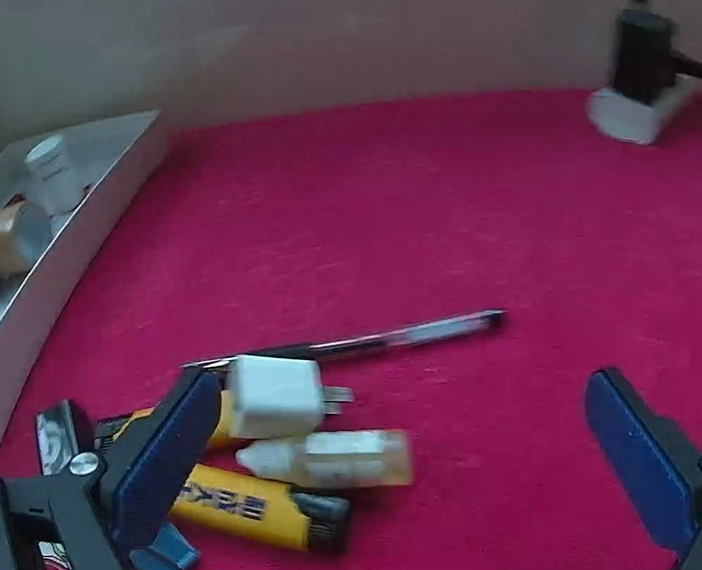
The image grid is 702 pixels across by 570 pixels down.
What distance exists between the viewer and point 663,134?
0.266m

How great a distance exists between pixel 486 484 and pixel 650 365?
0.086 metres

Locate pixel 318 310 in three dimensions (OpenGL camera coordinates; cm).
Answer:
(-1.5, -1.2, -20.8)

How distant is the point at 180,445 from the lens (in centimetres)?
8.8

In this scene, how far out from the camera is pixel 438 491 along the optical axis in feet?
0.455

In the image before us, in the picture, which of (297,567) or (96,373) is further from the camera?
(96,373)

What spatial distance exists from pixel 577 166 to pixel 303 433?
237mm

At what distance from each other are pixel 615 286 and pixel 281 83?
12.54 inches

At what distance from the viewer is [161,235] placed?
27.5 centimetres

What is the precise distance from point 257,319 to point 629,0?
1.322 ft

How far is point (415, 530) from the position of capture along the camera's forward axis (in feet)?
0.427

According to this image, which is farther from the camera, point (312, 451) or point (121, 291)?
point (121, 291)

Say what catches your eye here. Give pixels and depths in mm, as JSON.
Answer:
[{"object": "pen", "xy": [406, 334], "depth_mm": 183}, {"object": "white tray", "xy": [52, 259], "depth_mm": 220}, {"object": "small bottle", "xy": [328, 458], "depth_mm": 138}]

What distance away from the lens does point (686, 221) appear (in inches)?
7.85

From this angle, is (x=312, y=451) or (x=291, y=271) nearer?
(x=312, y=451)

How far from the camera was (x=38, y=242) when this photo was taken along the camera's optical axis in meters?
0.263

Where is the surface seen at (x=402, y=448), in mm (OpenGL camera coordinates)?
(16, -53, -135)

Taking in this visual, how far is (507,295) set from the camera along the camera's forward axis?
193 mm
